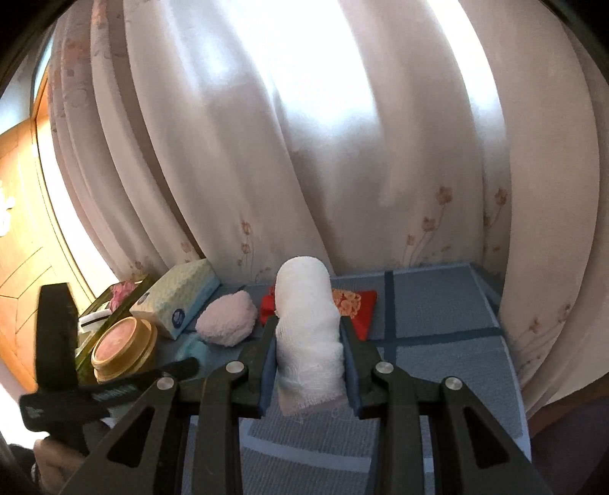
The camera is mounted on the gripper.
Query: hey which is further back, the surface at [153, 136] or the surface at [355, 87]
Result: I'd go with the surface at [153, 136].
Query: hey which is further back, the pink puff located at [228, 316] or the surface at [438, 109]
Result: I'd go with the pink puff located at [228, 316].
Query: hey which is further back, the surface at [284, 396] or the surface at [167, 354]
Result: I'd go with the surface at [167, 354].
